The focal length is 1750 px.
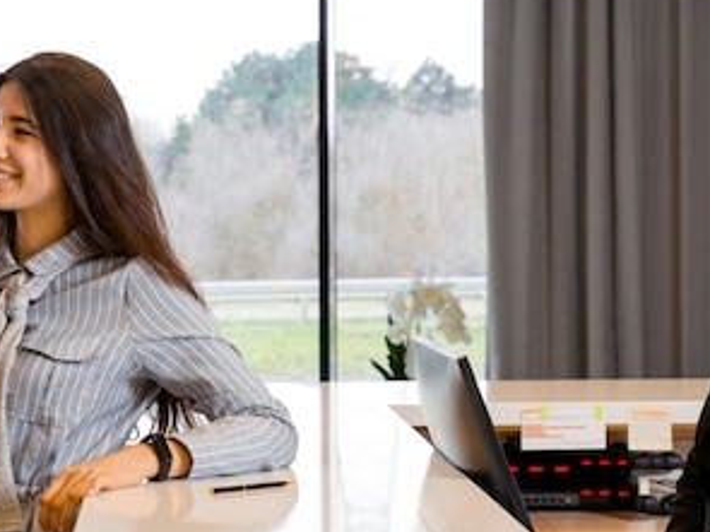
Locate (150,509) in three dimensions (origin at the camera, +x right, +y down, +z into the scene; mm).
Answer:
(-230, 275, 1963)

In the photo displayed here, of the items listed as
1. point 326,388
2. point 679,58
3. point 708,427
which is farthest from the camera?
point 679,58

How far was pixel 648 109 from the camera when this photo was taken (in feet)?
22.3

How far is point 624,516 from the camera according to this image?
3.61 meters

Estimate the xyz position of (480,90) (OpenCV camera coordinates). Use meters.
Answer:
(0.48, -0.68, 6.87)

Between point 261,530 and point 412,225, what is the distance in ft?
16.6

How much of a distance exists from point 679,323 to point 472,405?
4.66 m

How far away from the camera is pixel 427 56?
685 cm

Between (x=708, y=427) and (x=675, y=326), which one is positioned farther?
(x=675, y=326)

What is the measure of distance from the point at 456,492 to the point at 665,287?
15.6 ft

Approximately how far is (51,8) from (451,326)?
92.2 inches

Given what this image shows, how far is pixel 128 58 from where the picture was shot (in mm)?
6928

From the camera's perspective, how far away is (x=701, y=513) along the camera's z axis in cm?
261

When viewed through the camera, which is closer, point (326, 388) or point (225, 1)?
point (326, 388)

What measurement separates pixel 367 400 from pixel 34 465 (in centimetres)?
133

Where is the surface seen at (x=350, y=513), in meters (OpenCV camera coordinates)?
(-0.01, 0.28, 2.00)

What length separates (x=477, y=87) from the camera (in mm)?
6865

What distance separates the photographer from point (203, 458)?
212 cm

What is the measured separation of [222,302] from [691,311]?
5.98ft

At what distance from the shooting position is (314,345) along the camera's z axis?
278 inches

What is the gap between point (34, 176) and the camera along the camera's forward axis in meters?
2.16

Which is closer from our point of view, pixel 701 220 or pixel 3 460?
pixel 3 460

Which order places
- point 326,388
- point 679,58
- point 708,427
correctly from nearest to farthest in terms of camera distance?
point 708,427 < point 326,388 < point 679,58
